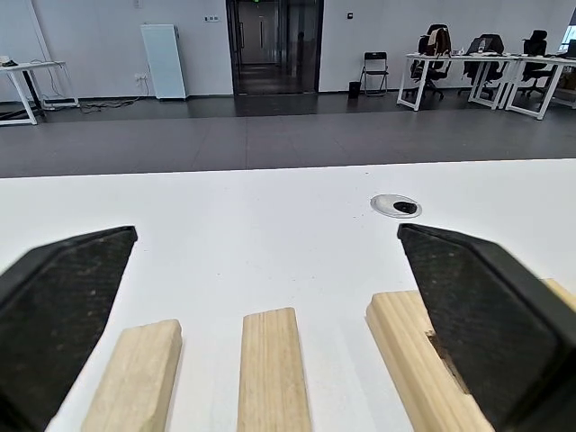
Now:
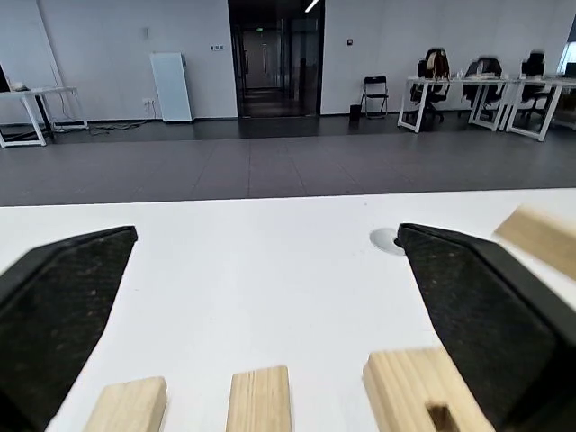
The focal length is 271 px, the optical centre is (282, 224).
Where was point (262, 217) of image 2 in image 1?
[264, 185]
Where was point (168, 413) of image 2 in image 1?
[185, 350]
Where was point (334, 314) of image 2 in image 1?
[336, 269]
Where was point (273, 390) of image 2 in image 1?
[282, 327]
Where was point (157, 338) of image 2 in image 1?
[169, 289]
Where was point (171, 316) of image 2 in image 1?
[181, 271]
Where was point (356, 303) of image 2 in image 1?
[358, 260]
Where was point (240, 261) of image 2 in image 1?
[244, 224]
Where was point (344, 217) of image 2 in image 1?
[345, 185]
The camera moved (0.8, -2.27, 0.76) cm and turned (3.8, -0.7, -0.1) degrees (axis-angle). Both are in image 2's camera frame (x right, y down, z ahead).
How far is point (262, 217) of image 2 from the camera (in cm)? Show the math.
Same point in image 1: (264, 185)
Lens distortion: small
With the camera's turn undone = (264, 185) rotated by (-3.8, 0.7, 0.1) degrees = (267, 203)
Disparity in y = 203 - 217 = -14 px
Pixels from centre = 203 - 224 = -21 px
Depth = (focal length · move down - pixels from centre · move ahead) / disparity = (271 · (-2.27) - (-21) · 0.76) / (-14) = (-615.17 - (-15.96)) / (-14) = -599.21 / (-14) = 42.8 cm
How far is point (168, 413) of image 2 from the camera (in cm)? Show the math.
Same point in image 1: (185, 350)
Lens distortion: small
With the camera's turn undone = (185, 350) rotated by (-3.8, 0.7, 0.1) degrees = (185, 372)
Disparity in y = 372 - 413 = -41 px
Pixels from centre = 372 - 224 = 148 px
Depth = (focal length · move down - pixels from centre · move ahead) / disparity = (271 · (-2.27) - 148 · 0.76) / (-41) = (-615.17 - 112.48) / (-41) = -727.65 / (-41) = 17.7 cm
